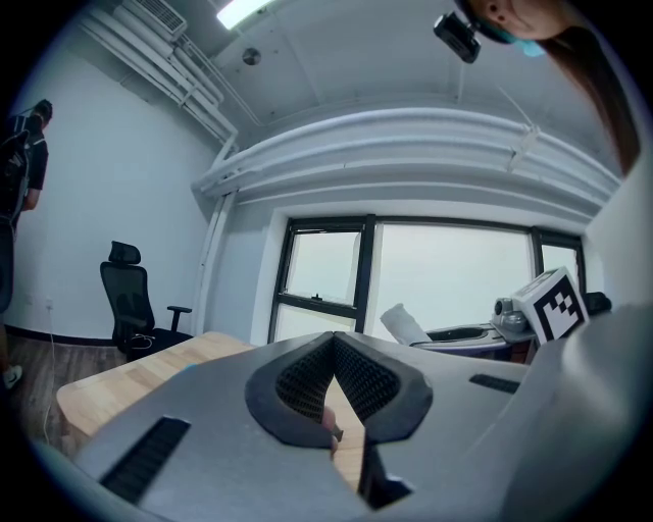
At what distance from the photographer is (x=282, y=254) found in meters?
1.609

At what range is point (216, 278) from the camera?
1.614 m

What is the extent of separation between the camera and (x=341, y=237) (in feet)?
4.881

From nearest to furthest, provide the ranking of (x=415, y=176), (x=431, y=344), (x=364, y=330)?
(x=431, y=344) → (x=415, y=176) → (x=364, y=330)

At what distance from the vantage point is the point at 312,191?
134.1 centimetres

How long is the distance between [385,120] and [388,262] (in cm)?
104.6

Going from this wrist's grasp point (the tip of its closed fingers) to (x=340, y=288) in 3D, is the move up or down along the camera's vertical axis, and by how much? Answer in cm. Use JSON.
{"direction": "down", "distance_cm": 21.7}

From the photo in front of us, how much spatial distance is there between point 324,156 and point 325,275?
40.15 inches

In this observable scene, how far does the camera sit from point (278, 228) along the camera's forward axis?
60.84 inches

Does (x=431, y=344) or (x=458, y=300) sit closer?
(x=431, y=344)

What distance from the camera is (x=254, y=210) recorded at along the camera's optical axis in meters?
1.608

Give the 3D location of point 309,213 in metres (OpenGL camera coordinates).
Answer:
(-0.194, 0.459, -1.518)

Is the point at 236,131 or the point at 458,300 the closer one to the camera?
the point at 458,300

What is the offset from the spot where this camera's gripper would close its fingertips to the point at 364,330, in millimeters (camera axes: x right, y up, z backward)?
(289, -546, -1079)

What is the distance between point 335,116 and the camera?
1.374m

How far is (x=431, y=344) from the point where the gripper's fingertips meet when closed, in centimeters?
10.3

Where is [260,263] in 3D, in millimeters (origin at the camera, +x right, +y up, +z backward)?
(-644, -46, -1383)

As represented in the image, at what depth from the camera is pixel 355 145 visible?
2.852 ft

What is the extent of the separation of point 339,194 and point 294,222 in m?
0.670

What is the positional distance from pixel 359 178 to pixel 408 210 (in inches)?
19.06

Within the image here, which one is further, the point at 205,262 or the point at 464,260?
the point at 205,262

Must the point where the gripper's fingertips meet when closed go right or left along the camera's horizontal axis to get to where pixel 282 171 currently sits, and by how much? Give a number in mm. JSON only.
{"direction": "left", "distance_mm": 398}

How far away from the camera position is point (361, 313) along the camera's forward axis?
1.204 meters

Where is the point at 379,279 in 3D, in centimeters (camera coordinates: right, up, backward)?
(43.8, -18.5, -130.0)

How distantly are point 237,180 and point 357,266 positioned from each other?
1.466m

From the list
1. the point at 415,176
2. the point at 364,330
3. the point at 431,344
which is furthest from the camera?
the point at 364,330

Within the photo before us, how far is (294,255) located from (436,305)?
143.5 centimetres
